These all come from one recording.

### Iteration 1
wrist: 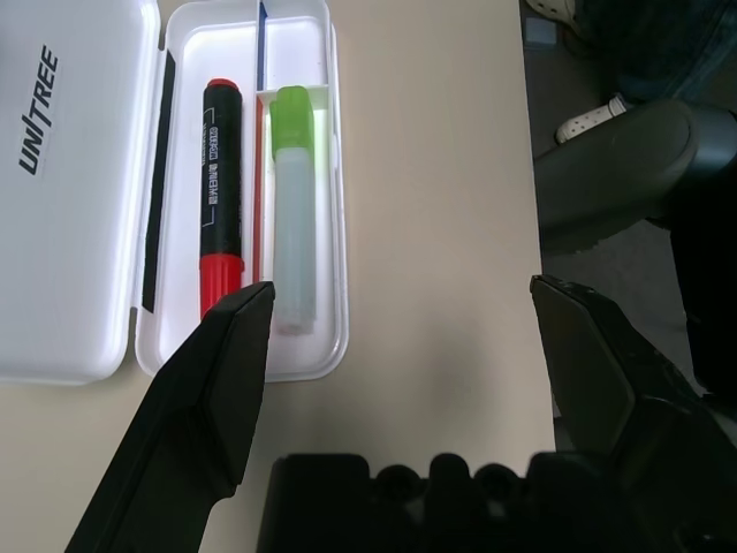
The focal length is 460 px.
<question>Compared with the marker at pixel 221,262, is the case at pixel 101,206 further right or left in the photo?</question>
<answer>Left.</answer>
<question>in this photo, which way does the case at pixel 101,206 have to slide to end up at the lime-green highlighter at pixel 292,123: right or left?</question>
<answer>Right.</answer>
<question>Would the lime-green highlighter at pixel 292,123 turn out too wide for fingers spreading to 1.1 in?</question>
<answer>No.</answer>

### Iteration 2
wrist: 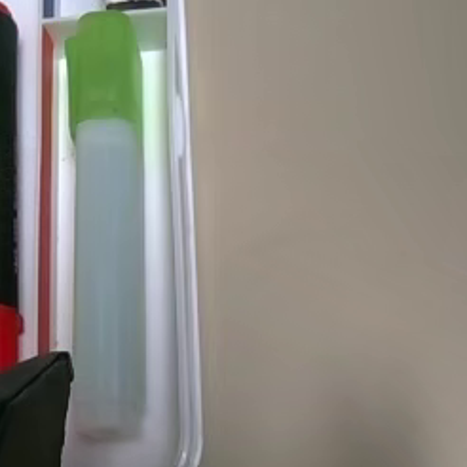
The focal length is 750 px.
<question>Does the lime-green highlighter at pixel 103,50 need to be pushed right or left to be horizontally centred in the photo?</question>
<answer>Right.</answer>
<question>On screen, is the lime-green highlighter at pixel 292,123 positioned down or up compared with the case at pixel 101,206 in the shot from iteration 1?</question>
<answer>Up.</answer>
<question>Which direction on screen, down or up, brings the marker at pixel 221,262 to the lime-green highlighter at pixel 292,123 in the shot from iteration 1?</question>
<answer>Up.</answer>
